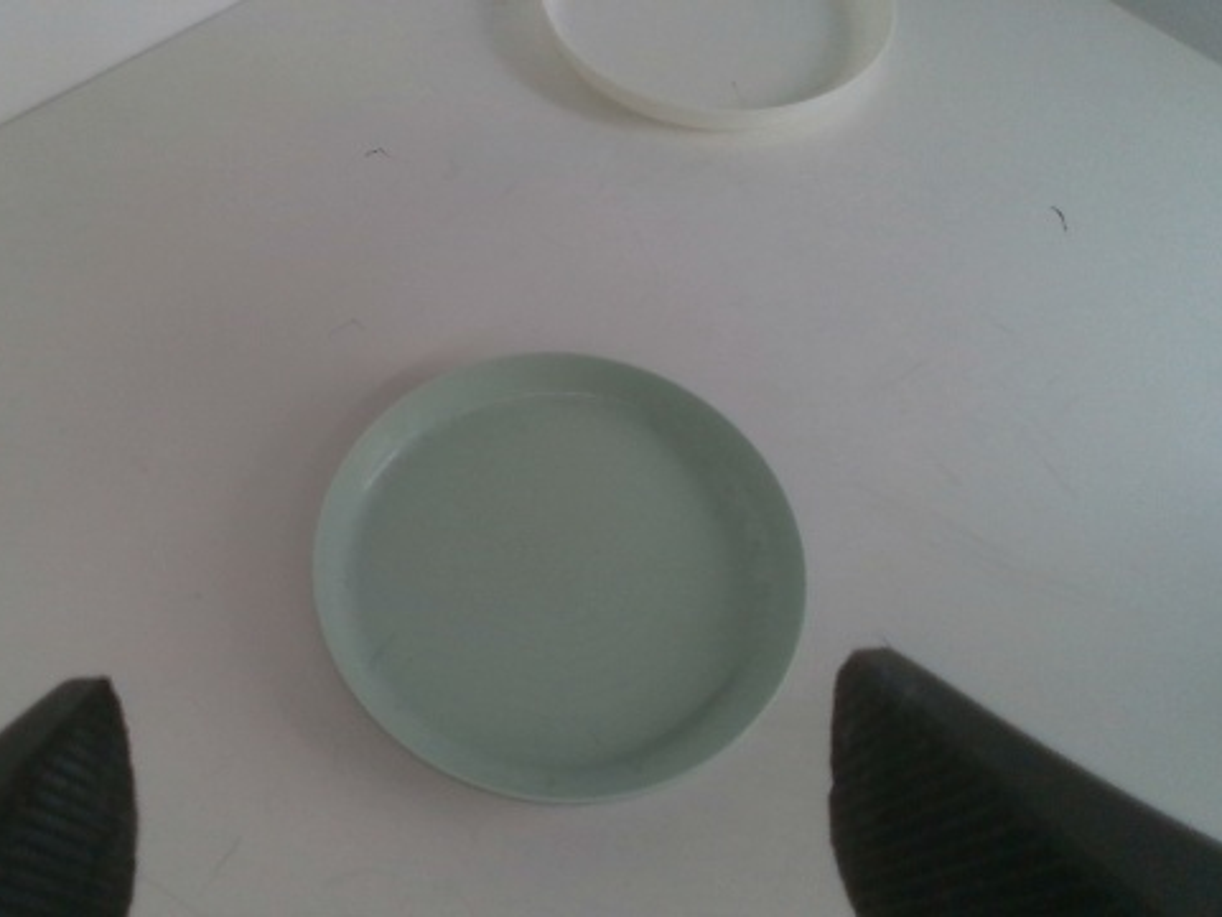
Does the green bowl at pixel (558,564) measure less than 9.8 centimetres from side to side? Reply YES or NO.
NO.
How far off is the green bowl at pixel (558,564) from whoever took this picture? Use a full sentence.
From where the picture was taken, the green bowl at pixel (558,564) is about 47 centimetres away.
